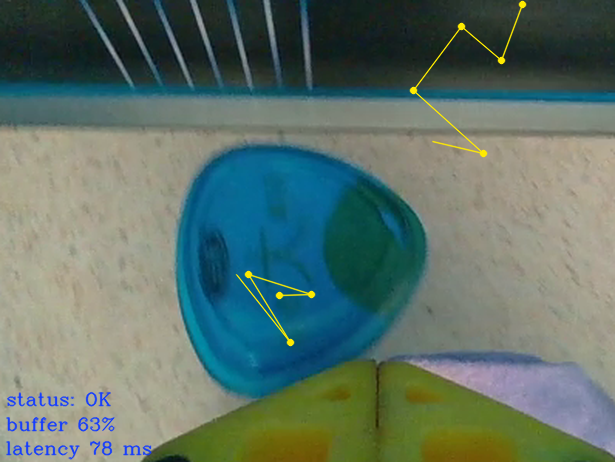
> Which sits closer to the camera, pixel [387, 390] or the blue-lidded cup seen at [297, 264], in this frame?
pixel [387, 390]
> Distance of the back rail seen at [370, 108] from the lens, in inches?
14.4 inches
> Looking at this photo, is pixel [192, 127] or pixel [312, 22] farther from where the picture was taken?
pixel [192, 127]
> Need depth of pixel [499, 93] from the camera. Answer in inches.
14.3 inches
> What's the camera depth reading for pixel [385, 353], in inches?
12.6 inches
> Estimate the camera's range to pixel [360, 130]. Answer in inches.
14.0 inches
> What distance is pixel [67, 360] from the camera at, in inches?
12.9 inches
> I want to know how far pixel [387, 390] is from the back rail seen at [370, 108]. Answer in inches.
11.9 inches
